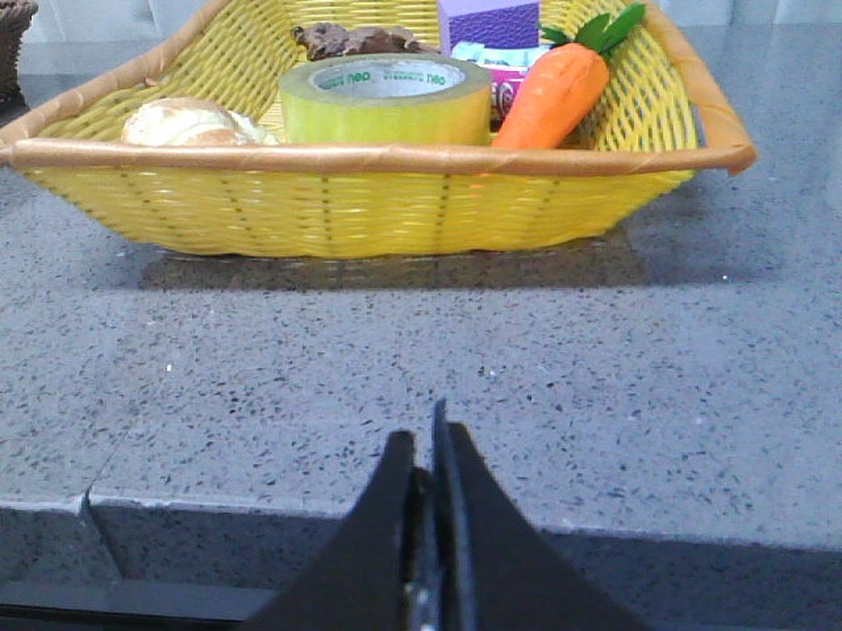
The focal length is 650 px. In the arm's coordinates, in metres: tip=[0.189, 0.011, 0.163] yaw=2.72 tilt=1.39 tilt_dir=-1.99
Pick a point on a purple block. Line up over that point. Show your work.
Purple block: at (487, 23)
Going straight down, the gripper lands: below the picture
Error right in the picture ≈ 0.044 m
Error up in the picture ≈ 0.367 m
Picture right, in the arm's axes = (cos(yaw), sin(yaw)) = (cos(2.72), sin(2.72)) = (-0.912, 0.409)
Picture up, in the arm's axes = (-sin(yaw), cos(yaw)) = (-0.409, -0.912)
Move = error right * picture right + error up * picture up = 0.044 * (-0.912, 0.409) + 0.367 * (-0.409, -0.912) = (-0.190, -0.317) m
Goal = tip + move = (0.189, 0.011) + (-0.190, -0.317) = (-0.001, -0.306) m
Length of the move = sqrt((-0.190)^2 + (-0.317)^2) = 0.370 m
Lined up before the move (within 0.02 m)? 0.370 >= 0.02, so no
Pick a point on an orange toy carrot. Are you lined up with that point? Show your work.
Orange toy carrot: at (553, 93)
Going straight down, the gripper lands: below the picture
Error right in the picture ≈ 0.065 m
Error up in the picture ≈ 0.244 m
Picture right, in the arm's axes = (cos(yaw), sin(yaw)) = (cos(2.72), sin(2.72)) = (-0.912, 0.409)
Picture up, in the arm's axes = (-sin(yaw), cos(yaw)) = (-0.409, -0.912)
Move = error right * picture right + error up * picture up = 0.065 * (-0.912, 0.409) + 0.244 * (-0.409, -0.912) = (-0.159, -0.196) m
Goal = tip + move = (0.189, 0.011) + (-0.159, -0.196) = (0.030, -0.185) m
Length of the move = sqrt((-0.159)^2 + (-0.196)^2) = 0.252 m
Lined up (within 0.02 m)? 0.252 >= 0.02, so no
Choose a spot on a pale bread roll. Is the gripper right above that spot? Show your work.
Pale bread roll: at (191, 122)
Going straight down, the gripper lands: below the picture
Error right in the picture ≈ -0.101 m
Error up in the picture ≈ 0.200 m
Picture right, in the arm's axes = (cos(yaw), sin(yaw)) = (cos(2.72), sin(2.72)) = (-0.912, 0.409)
Picture up, in the arm's axes = (-sin(yaw), cos(yaw)) = (-0.409, -0.912)
Move = error right * picture right + error up * picture up = -0.101 * (-0.912, 0.409) + 0.200 * (-0.409, -0.912) = (0.010, -0.224) m
Goal = tip + move = (0.189, 0.011) + (0.010, -0.224) = (0.199, -0.213) m
Length of the move = sqrt(0.010^2 + (-0.224)^2) = 0.224 m
Lined up (within 0.02 m)? 0.224 >= 0.02, so no
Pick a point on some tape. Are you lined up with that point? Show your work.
Tape: at (383, 99)
Going straight down, the gripper lands: below the picture
Error right in the picture ≈ -0.017 m
Error up in the picture ≈ 0.221 m
Picture right, in the arm's axes = (cos(yaw), sin(yaw)) = (cos(2.72), sin(2.72)) = (-0.912, 0.409)
Picture up, in the arm's axes = (-sin(yaw), cos(yaw)) = (-0.409, -0.912)
Move = error right * picture right + error up * picture up = -0.017 * (-0.912, 0.409) + 0.221 * (-0.409, -0.912) = (-0.075, -0.209) m
Goal = tip + move = (0.189, 0.011) + (-0.075, -0.209) = (0.114, -0.198) m
Length of the move = sqrt((-0.075)^2 + (-0.209)^2) = 0.222 m
Lined up (within 0.02 m)? 0.222 >= 0.02, so no
